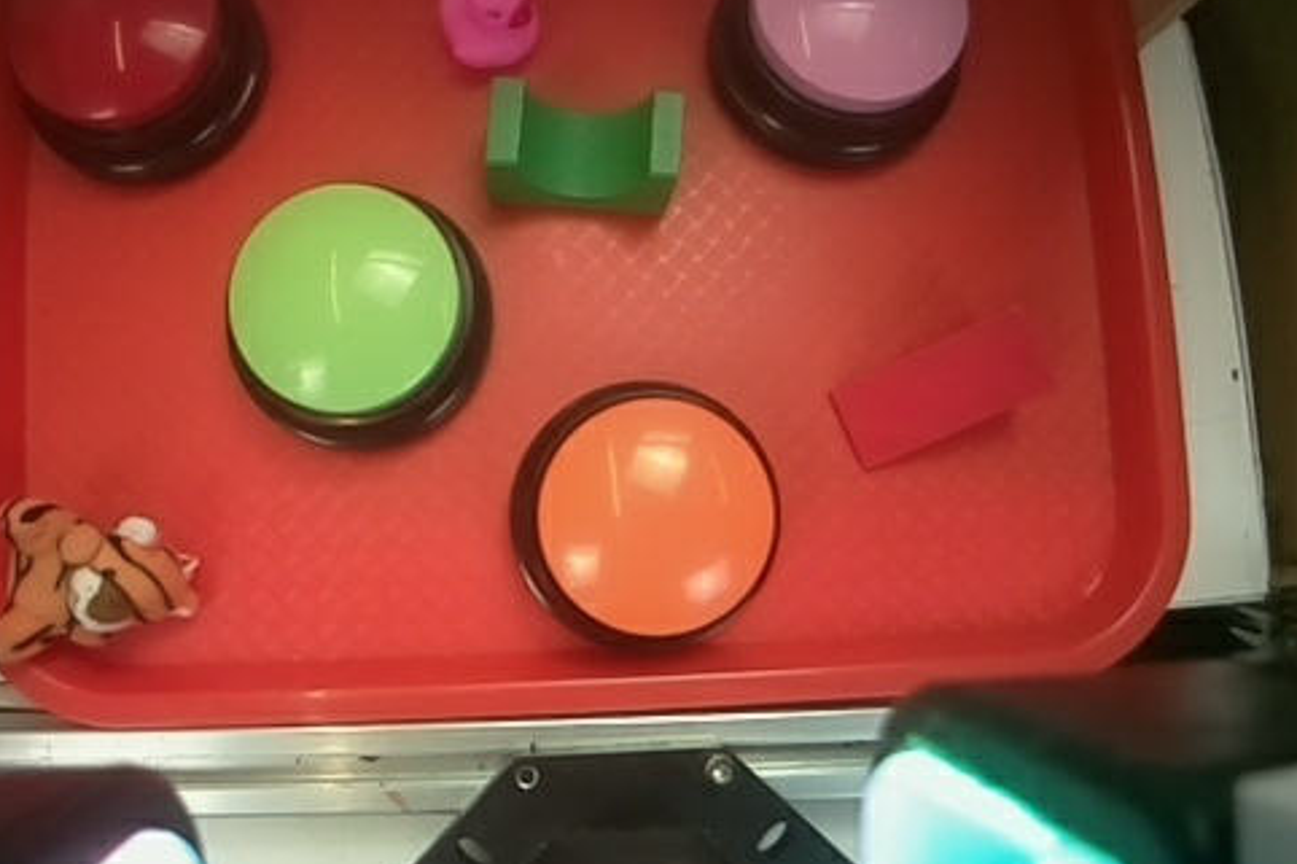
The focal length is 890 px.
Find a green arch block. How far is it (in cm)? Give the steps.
Location: (585, 144)
Opposite edges: (488, 141), (681, 157)
Span in the image = √((681 − 488)² + (157 − 141)²) = 194 px
True span ≈ 5.8 cm
Depth = focal length × true span ÷ span in the image = 890 × 5.8 ÷ 194 = 26.6 cm
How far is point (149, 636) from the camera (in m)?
0.29
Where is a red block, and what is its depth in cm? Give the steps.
Location: (940, 391)
Opposite edges: (847, 433), (1041, 345)
Span in the image = √((1041 − 847)² + (433 − 345)²) = 213 px
True span ≈ 7.2 cm
Depth = focal length × true span ÷ span in the image = 890 × 7.2 ÷ 213 = 30.1 cm
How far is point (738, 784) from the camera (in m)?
0.27
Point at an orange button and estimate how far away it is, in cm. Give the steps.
Location: (649, 512)
Opposite edges: (512, 515), (779, 515)
Span in the image = 779 − 512 = 267 px
True span ≈ 7.8 cm
Depth = focal length × true span ÷ span in the image = 890 × 7.8 ÷ 267 = 26.0 cm
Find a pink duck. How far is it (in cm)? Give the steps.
Location: (491, 14)
Opposite edges: (444, 35), (532, 8)
Span in the image = √((532 − 444)² + (35 − 8)²) = 92 px
True span ≈ 3.0 cm
Depth = focal length × true span ÷ span in the image = 890 × 3.0 ÷ 92 = 29.0 cm
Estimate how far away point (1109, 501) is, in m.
0.30
